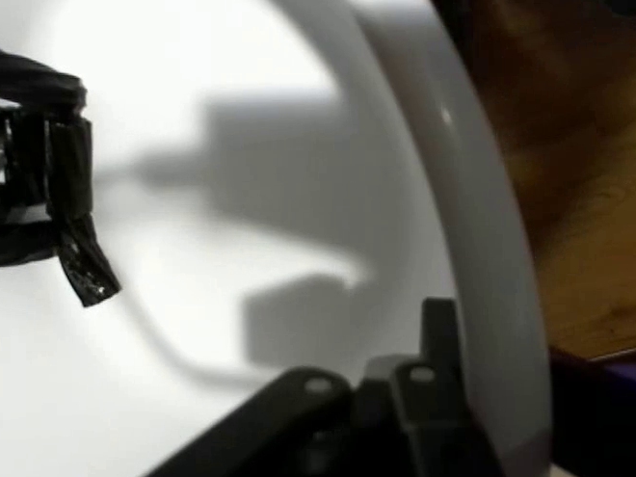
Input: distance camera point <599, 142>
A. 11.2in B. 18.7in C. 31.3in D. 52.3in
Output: D
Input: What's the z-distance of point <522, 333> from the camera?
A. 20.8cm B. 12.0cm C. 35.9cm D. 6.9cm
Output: B
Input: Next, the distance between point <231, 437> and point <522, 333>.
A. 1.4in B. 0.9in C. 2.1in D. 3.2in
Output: C
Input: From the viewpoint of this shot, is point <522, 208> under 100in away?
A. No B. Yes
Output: B
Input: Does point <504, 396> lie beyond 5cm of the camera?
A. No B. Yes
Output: B
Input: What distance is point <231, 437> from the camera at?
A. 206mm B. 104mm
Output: B
